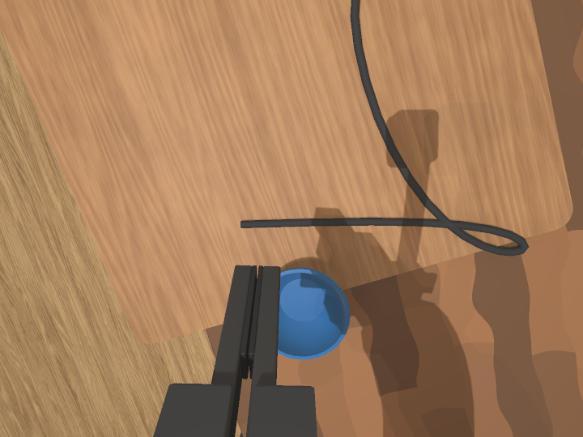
| depth reading for point (40,368) | 119.3 centimetres |
| the bowl at (310,314) distance to camera | 29.2 centimetres |
| range the bowl at (310,314) to point (40,368) | 141.0 centimetres |
| estimated depth of point (510,232) | 26.4 centimetres |
| point (435,69) z distance from camera | 25.2 centimetres |
| point (40,210) distance from viewpoint | 108.2 centimetres |
